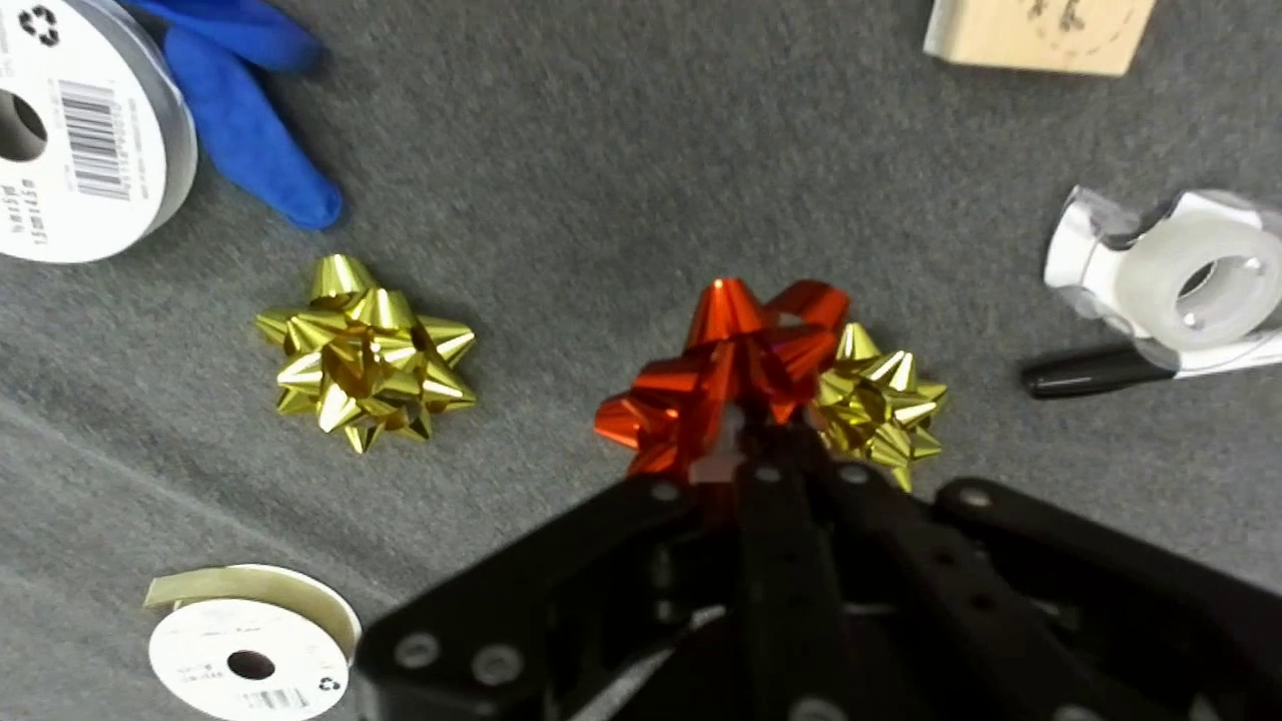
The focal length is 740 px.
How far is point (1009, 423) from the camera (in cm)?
28.9
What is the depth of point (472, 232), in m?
0.24
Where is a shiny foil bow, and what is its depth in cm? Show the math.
Location: (716, 372)
Endpoints: (687, 339), (781, 423)
Span in the image = √((781 − 687)² + (423 − 339)²) = 126 px
Actual span ≈ 2.9 cm
Distance = focal length × actual span / span in the image = 740 × 2.9 / 126 = 17.0 cm
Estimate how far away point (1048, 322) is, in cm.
26.6
